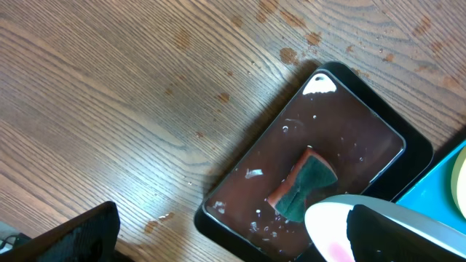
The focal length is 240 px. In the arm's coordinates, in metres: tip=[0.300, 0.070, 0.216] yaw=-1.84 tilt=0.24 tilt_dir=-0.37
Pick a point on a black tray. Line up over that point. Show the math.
Black tray: pixel (411, 162)
Spot straight below the gripper: (229, 120)
Offset right in the picture: about 0.237 m
Offset up in the picture: about -0.049 m
Picture right, in the arm's axes = (cos(yaw), sin(yaw)) = (cos(-1.84), sin(-1.84)) = (-0.266, -0.964)
Picture up, in the arm's axes = (-sin(yaw), cos(yaw)) = (0.964, -0.266)
Move = offset right * picture right + offset up * picture up = 0.237 * (-0.266, -0.964) + (-0.049) * (0.964, -0.266) = (-0.110, -0.215) m
Target = tip + move = (0.300, 0.070) + (-0.110, -0.215) = (0.190, -0.145) m
Distance to move = sqrt((-0.110)^2 + (-0.215)^2) = 0.242 m
Already lined up (within 0.02 m)? 0.242 >= 0.02, so no
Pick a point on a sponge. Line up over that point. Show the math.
Sponge: pixel (313, 175)
Spot straight below the gripper: (229, 120)
Offset right in the picture: about 0.110 m
Offset up in the picture: about -0.067 m
Picture right, in the arm's axes = (cos(yaw), sin(yaw)) = (cos(-1.84), sin(-1.84)) = (-0.266, -0.964)
Picture up, in the arm's axes = (-sin(yaw), cos(yaw)) = (0.964, -0.266)
Move = offset right * picture right + offset up * picture up = 0.110 * (-0.266, -0.964) + (-0.067) * (0.964, -0.266) = (-0.094, -0.088) m
Target = tip + move = (0.300, 0.070) + (-0.094, -0.088) = (0.206, -0.018) m
Distance to move = sqrt((-0.094)^2 + (-0.088)^2) = 0.129 m
Already lined up (within 0.02 m)? 0.129 >= 0.02, so no
